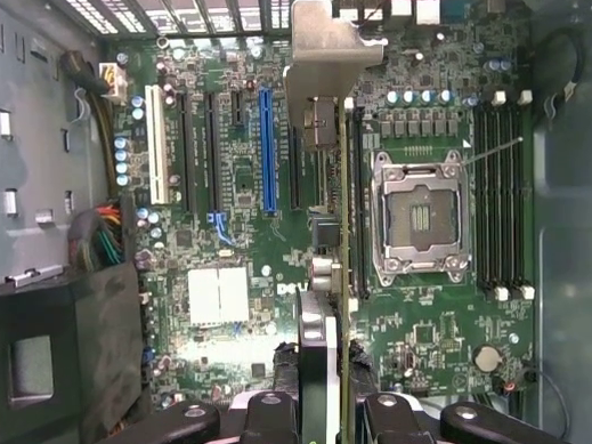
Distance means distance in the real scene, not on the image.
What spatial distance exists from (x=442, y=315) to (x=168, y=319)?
8.50 inches

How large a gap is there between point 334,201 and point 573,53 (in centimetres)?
19.0

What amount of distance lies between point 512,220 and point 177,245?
26.3 centimetres

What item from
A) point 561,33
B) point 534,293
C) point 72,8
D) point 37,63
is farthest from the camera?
point 534,293

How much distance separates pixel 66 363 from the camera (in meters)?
0.226

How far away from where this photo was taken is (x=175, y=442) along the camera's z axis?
8.9 cm

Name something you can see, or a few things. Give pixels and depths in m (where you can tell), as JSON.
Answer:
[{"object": "motherboard", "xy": [221, 235], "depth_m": 0.345}, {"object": "gpu", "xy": [317, 347]}]

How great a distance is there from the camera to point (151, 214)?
13.44 inches

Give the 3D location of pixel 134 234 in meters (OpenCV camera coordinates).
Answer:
(-0.121, 0.009, 0.336)

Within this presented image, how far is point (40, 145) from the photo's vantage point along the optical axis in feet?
0.835

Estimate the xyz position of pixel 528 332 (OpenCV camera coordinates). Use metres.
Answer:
(0.188, 0.090, 0.358)

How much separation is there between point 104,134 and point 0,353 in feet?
0.597

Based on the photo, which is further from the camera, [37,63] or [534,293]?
[534,293]

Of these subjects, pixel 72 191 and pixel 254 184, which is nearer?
pixel 72 191

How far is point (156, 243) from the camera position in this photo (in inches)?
13.60

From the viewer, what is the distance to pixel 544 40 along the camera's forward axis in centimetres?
32.7

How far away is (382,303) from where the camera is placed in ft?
1.159

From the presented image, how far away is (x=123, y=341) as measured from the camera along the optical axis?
0.294 meters
